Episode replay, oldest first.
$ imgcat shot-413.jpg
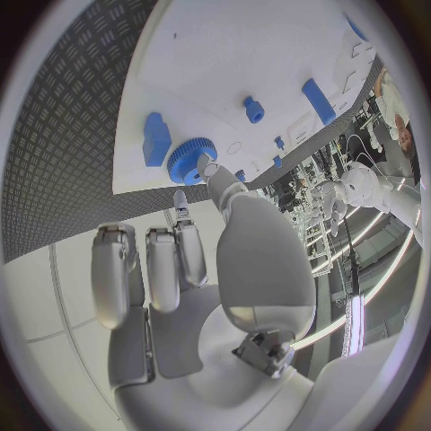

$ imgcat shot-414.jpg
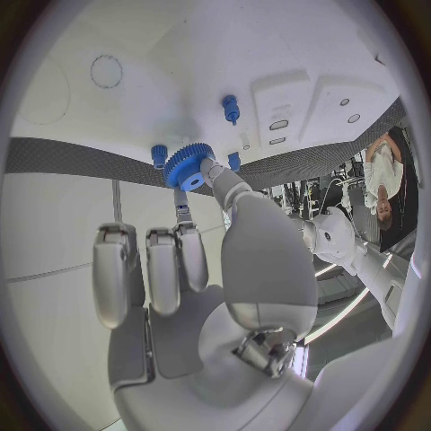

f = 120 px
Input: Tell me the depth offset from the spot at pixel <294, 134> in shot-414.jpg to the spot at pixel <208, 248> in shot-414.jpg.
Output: Roughly 118.5 centimeters farther from the camera.
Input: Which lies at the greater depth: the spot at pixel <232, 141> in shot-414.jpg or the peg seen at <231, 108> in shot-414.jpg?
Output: My answer is the spot at pixel <232, 141> in shot-414.jpg.
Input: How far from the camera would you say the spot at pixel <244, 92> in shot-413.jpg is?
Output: I'd say 7.4 centimeters.
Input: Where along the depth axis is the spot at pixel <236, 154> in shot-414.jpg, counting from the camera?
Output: Looks like 20.0 centimeters.
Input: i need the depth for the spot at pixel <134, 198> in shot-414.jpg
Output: Looks like 92.6 centimeters.
